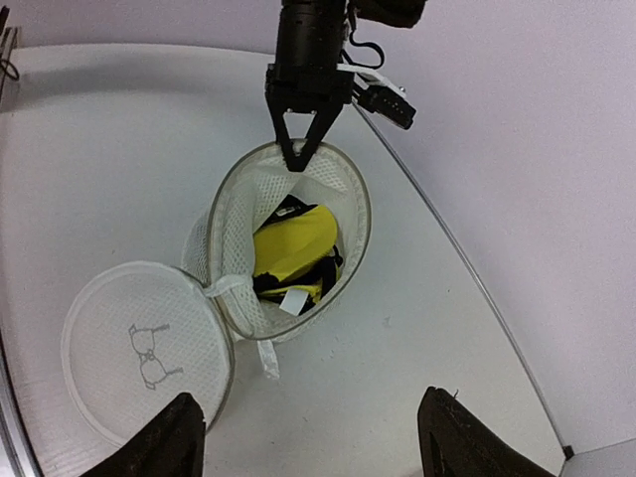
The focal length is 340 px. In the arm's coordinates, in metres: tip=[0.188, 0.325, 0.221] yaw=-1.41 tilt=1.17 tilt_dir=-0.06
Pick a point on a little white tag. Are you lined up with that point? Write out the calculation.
Little white tag: at (293, 301)
Going straight down, the gripper lands at: (194, 440)
Error right in the image ≈ 0.049 m
Error up in the image ≈ 0.110 m
Image right, in the arm's axes = (cos(yaw), sin(yaw)) = (cos(-1.41), sin(-1.41)) = (0.160, -0.987)
Image up, in the arm's axes = (-sin(yaw), cos(yaw)) = (0.987, 0.160)
Move = error right × image right + error up × image up = 0.049 × (0.160, -0.987) + 0.110 × (0.987, 0.160) = (0.116, -0.031) m
Target = tip + move = (0.188, 0.325) + (0.116, -0.031) = (0.304, 0.294) m
Length of the move = √(0.116² + (-0.031)²) = 0.120 m
Lined up (within 0.02 m)? 0.120 ≥ 0.02, so no
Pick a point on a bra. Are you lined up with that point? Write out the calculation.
Bra: at (289, 243)
Going straight down, the gripper lands at: (194, 440)
Error right in the image ≈ 0.050 m
Error up in the image ≈ 0.179 m
Image right, in the arm's axes = (cos(yaw), sin(yaw)) = (cos(-1.41), sin(-1.41)) = (0.160, -0.987)
Image up, in the arm's axes = (-sin(yaw), cos(yaw)) = (0.987, 0.160)
Move = error right × image right + error up × image up = 0.050 × (0.160, -0.987) + 0.179 × (0.987, 0.160) = (0.185, -0.021) m
Target = tip + move = (0.188, 0.325) + (0.185, -0.021) = (0.373, 0.304) m
Length of the move = √(0.185² + (-0.021)²) = 0.186 m
Lined up (within 0.02 m)? 0.186 ≥ 0.02, so no
